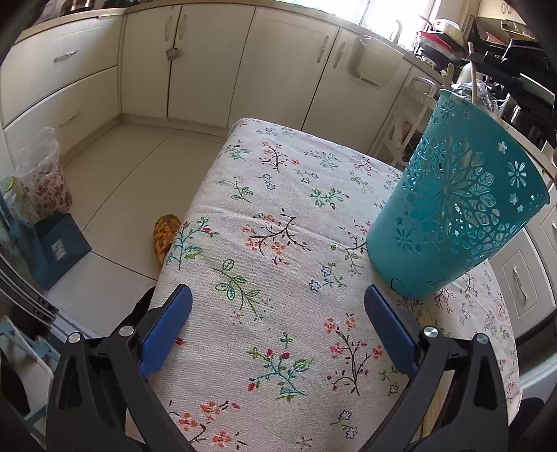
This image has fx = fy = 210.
[request] So how far is the spot at pixel (370, 349) from the spot at pixel (276, 131) in inches?
[reply] 11.5 inches
[request] Could you tell me how far apart the spot at pixel (432, 124) and the spot at pixel (234, 330) really are in inches?
[reply] 7.6 inches
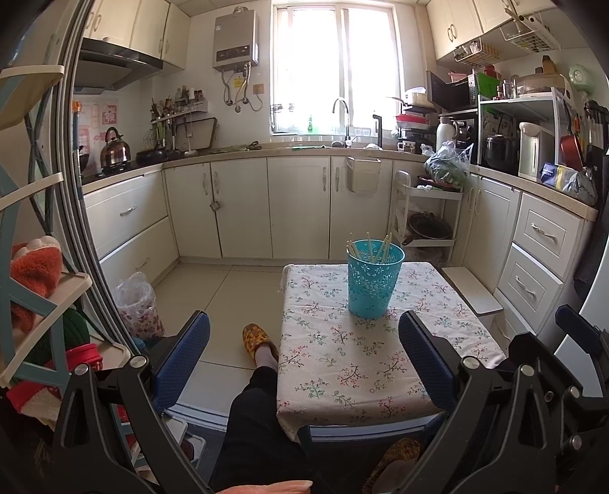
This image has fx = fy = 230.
[request] So how far is the spot at pixel (256, 353) from the spot at pixel (316, 105) in inches?
[reply] 70.4 inches
[request] Could you tell me how far apart the spot at pixel (223, 159) and the spot at pixel (307, 214) really are in inches?
[reply] 24.7 inches
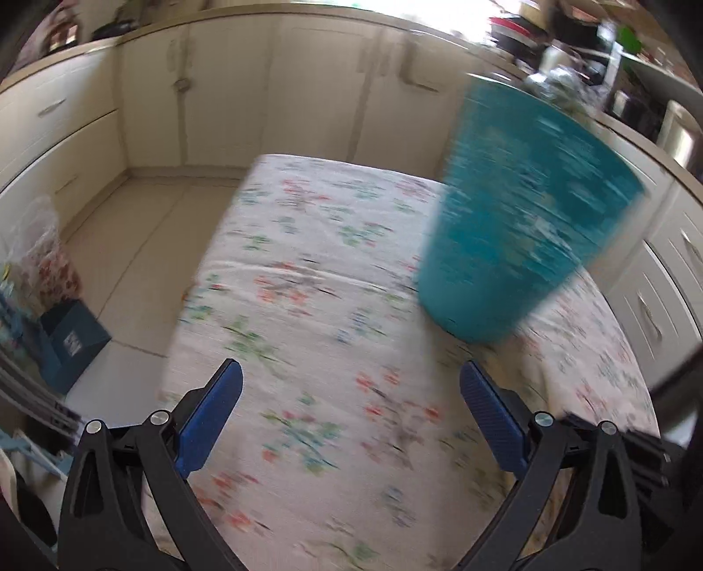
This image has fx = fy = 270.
[request] So how far is the spot at pixel (512, 113) from the spot at pixel (211, 194) in inches?
[reply] 44.1 inches
[request] Could you tell me how far apart the spot at pixel (218, 189) and the spot at pixel (369, 108) really are in inches?
[reply] 27.0 inches
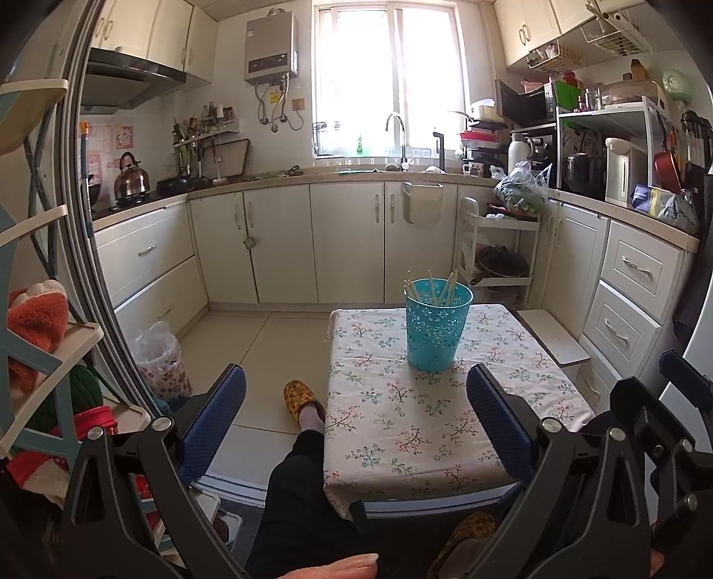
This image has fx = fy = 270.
[request] So how far is the spot at pixel (346, 218) from the spot at pixel (462, 351) in inches?
[reply] 37.7 inches
[request] Could you tell me how far apart the spot at pixel (440, 119) and the spot at pixel (272, 190) really are in inches?
[reply] 49.7 inches
